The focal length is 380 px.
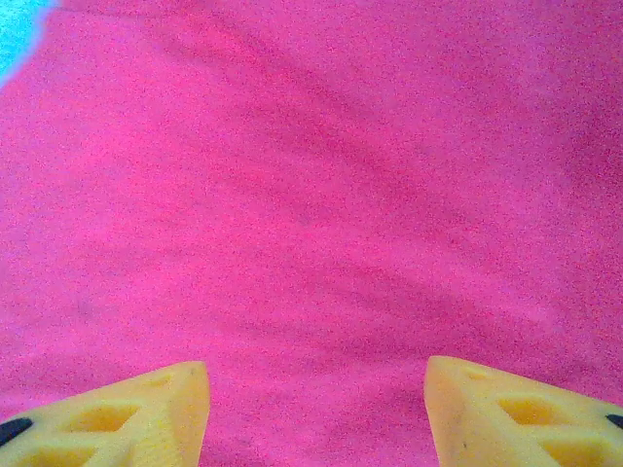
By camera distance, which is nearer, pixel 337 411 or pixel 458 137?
pixel 458 137

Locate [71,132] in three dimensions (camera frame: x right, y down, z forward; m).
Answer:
(-0.135, -0.057, 0.210)

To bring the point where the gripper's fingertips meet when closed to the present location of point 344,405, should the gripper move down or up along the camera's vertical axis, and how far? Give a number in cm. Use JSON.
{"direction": "down", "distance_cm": 4.6}

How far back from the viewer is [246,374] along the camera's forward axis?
19.1 centimetres

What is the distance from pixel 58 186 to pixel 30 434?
19.2cm

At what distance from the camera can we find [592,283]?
0.492ft

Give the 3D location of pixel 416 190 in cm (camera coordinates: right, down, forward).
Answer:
(4.5, -1.9, 16.5)

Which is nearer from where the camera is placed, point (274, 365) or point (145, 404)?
point (145, 404)

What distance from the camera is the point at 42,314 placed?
0.224 metres

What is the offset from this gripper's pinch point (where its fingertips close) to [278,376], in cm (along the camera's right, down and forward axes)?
(-1.8, 3.5, 9.4)

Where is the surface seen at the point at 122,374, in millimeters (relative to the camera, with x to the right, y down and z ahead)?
(-107, 79, 212)

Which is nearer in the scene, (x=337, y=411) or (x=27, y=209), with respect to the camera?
(x=337, y=411)

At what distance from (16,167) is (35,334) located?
10.0 cm

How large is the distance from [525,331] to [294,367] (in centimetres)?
10.4

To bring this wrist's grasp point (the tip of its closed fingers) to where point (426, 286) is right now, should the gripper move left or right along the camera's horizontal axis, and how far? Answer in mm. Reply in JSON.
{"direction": "right", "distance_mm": 49}

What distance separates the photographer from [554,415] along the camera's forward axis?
0.221 ft

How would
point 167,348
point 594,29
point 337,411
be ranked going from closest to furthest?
point 594,29 → point 337,411 → point 167,348

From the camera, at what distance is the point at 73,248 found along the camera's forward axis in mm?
215

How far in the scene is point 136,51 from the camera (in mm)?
196

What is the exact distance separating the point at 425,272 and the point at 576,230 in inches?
2.40

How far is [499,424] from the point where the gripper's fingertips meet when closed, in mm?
44

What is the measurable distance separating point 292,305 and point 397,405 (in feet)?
0.218

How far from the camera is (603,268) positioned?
14.9cm

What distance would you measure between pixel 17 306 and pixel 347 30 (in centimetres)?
24.5

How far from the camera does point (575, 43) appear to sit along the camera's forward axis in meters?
0.146

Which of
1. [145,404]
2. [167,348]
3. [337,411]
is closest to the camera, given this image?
[145,404]

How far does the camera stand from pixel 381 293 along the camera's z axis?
17.2 cm
